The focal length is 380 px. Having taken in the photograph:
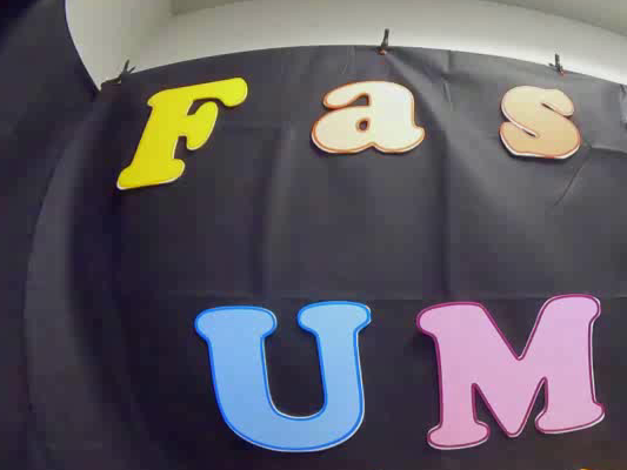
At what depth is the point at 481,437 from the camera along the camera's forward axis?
53.6 centimetres

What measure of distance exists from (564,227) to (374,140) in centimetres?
44.0

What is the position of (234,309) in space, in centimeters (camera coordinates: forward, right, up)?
(69.9, -15.7, -14.9)

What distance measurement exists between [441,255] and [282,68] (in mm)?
668

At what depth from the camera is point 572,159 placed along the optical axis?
0.666m

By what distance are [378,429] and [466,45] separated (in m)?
1.535

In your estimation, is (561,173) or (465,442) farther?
(561,173)

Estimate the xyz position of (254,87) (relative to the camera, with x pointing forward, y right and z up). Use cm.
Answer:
(87.8, -18.3, 40.9)

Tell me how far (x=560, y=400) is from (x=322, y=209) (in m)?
0.617

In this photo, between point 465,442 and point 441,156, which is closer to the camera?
point 465,442

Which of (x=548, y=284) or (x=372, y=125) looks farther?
(x=372, y=125)

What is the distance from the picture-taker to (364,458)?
22.91 inches

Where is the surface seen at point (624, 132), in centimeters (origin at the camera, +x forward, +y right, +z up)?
(67.0, 71.6, 34.0)

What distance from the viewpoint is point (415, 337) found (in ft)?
2.040

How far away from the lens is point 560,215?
62.9cm

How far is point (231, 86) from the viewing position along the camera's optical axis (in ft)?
2.907

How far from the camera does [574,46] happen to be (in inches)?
48.41

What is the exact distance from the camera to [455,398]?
571 mm

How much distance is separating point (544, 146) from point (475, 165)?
180 mm

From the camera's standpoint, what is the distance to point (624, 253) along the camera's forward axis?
57.2 centimetres

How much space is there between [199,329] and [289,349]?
0.194 m

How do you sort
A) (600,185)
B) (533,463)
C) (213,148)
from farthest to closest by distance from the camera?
(213,148) > (600,185) > (533,463)

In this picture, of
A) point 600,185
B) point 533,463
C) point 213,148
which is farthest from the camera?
point 213,148
